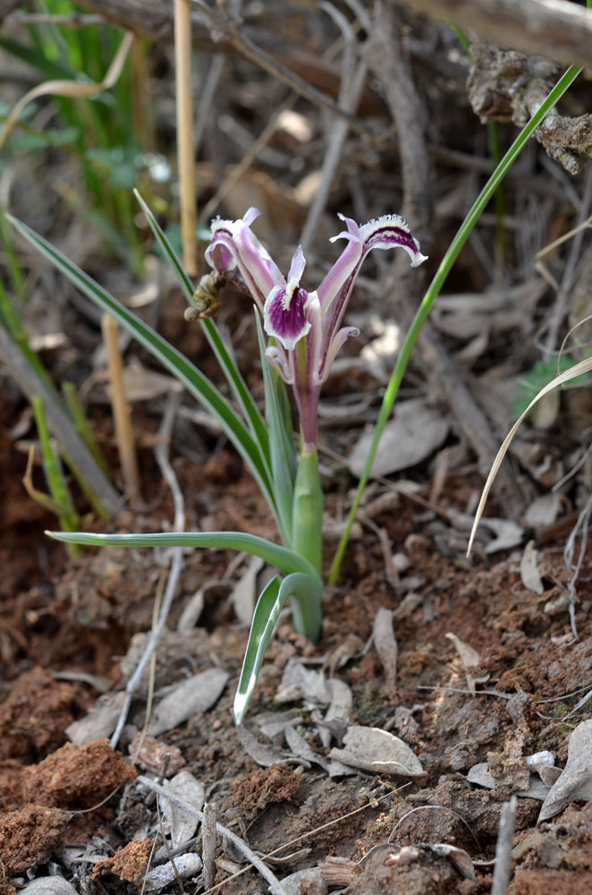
### Give me a length estimate for the dry grass stalk located at (121,409).
[1] 5.1 inches
[2] 2.2 inches
[3] 3.4 inches
[4] 7.7 inches
[2]

### Could you tell me the width of the purple and white iris flower located at (300,307)?
[1] 2.1 inches
[2] 1.3 inches
[1]

### What would a ruler say the curved green leaf located at (164,357) is, lengthwise?
[1] 8.5 inches
[2] 3.9 inches
[3] 5.8 inches
[2]

